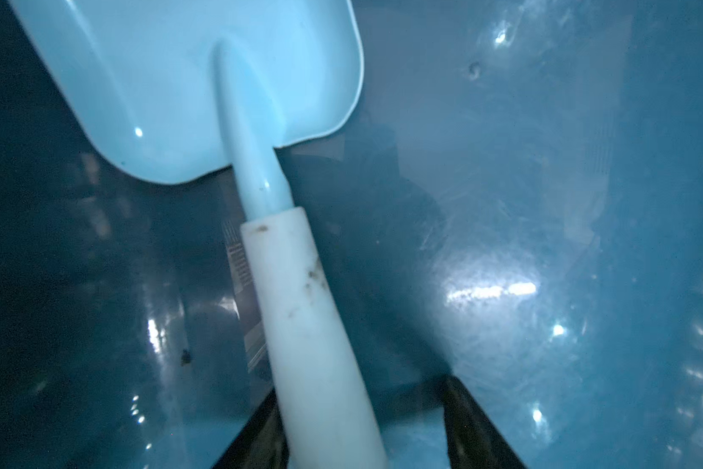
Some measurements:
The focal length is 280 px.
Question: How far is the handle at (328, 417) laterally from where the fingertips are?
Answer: left 1.1 cm

